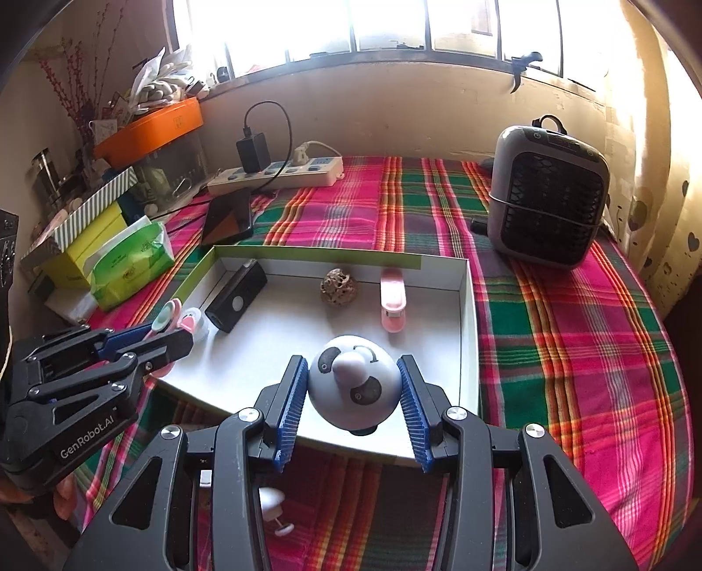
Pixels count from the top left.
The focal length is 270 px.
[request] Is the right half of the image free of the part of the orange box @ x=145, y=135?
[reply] Yes.
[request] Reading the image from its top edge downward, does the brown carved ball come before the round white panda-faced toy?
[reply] Yes.
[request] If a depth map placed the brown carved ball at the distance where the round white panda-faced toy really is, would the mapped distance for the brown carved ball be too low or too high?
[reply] Too low.
